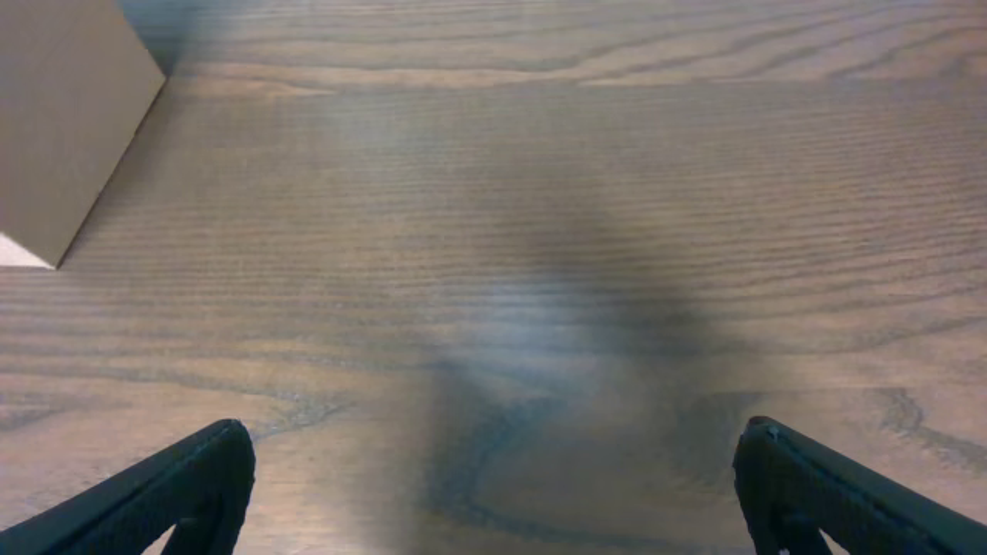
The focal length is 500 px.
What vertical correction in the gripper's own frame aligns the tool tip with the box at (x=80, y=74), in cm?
6.0 cm up

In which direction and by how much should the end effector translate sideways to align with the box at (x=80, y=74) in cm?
19.2 cm left

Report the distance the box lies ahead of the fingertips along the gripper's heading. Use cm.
About 17.6 cm

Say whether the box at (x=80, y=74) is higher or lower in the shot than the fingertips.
Higher

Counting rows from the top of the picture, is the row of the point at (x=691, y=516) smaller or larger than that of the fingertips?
Larger

